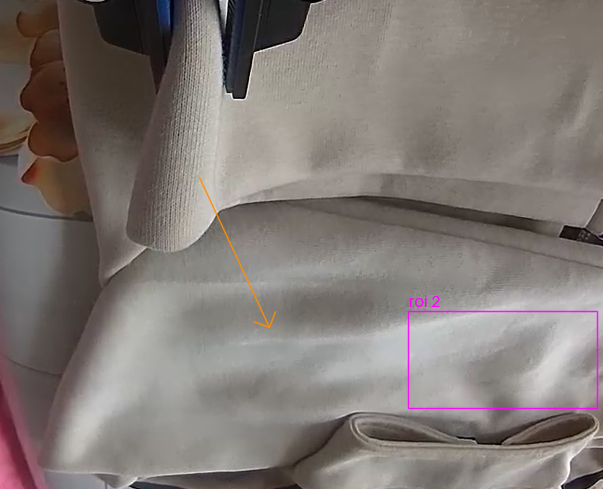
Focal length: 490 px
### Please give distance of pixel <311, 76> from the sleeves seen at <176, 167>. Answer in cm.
5.6 cm

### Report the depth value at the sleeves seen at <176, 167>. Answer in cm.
10.7 cm

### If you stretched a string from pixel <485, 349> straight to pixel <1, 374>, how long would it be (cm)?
25.8 cm

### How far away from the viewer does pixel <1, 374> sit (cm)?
23.3 cm

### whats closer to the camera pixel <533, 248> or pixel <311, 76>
pixel <311, 76>

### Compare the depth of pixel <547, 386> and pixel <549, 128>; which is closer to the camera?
pixel <549, 128>

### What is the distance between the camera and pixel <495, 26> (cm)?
14.2 cm

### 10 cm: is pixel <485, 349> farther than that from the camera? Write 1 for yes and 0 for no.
1

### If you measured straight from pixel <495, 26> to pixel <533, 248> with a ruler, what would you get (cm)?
8.7 cm

